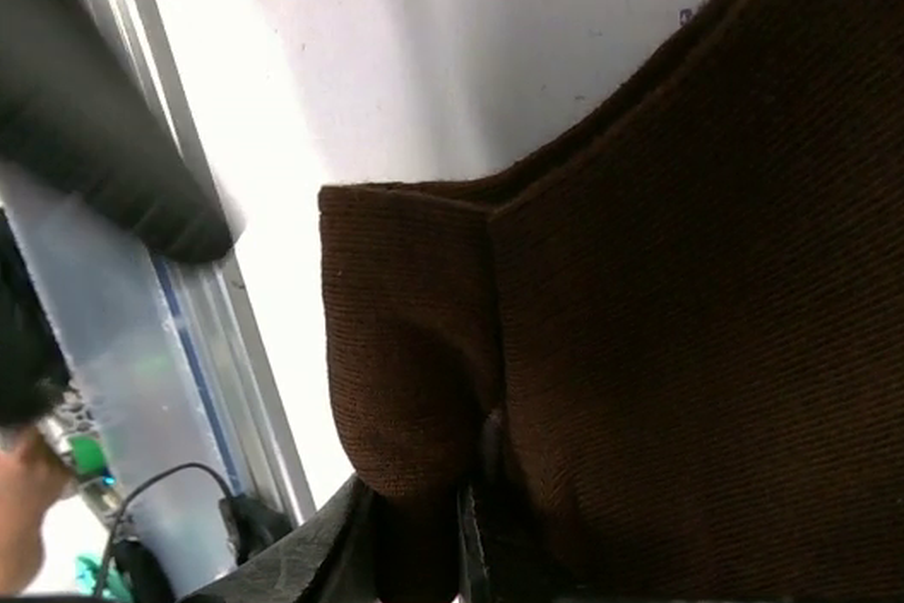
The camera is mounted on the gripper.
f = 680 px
Is the target, the dark brown fabric sock, left or right of where the fingers are? Tell me briefly. Answer: Right.
Camera distance of the dark brown fabric sock? Tell me briefly. Answer: Roughly 3.5 inches from the viewpoint.
